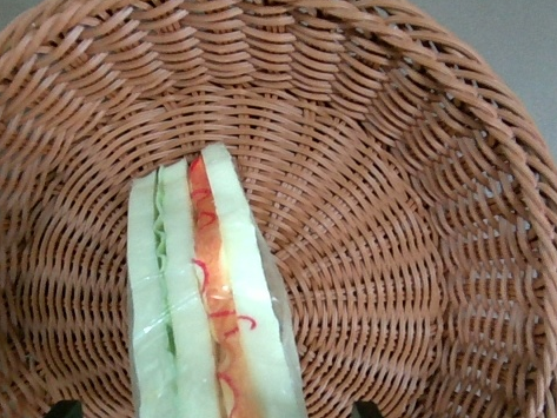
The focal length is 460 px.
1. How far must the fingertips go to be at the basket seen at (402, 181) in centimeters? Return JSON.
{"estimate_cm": 13.5}
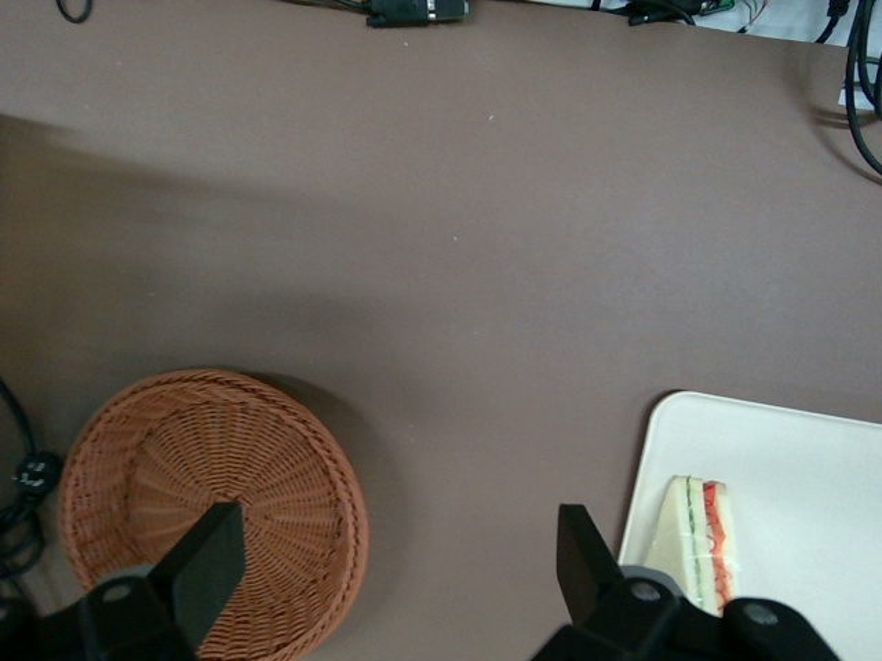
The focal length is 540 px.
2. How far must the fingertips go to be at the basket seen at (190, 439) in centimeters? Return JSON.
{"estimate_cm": 42.9}
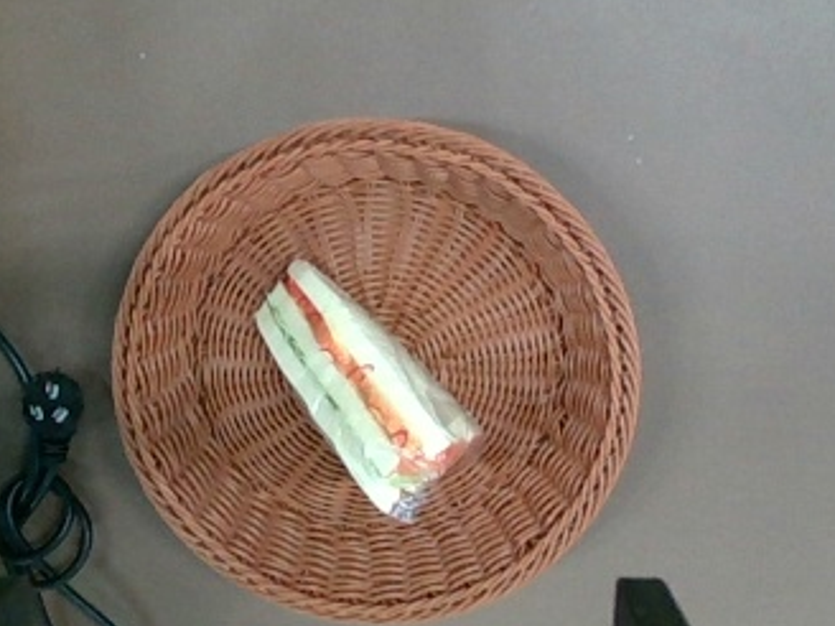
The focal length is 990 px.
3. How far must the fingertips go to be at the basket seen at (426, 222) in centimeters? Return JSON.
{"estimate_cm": 41.4}
